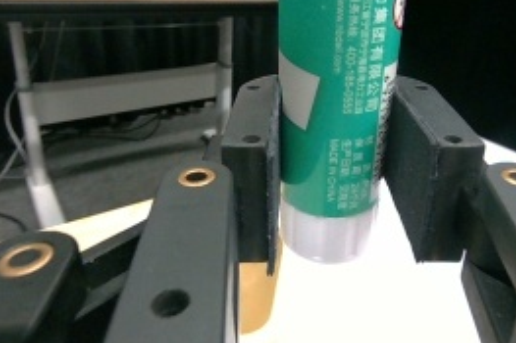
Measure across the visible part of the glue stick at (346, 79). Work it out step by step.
Physical span: about 2.5 cm
Endpoints: (279, 79), (393, 79)
Span in the image = 393 - 279 = 114 px
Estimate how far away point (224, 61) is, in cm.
181.5
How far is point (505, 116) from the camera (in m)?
1.32
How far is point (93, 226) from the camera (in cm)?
38.9
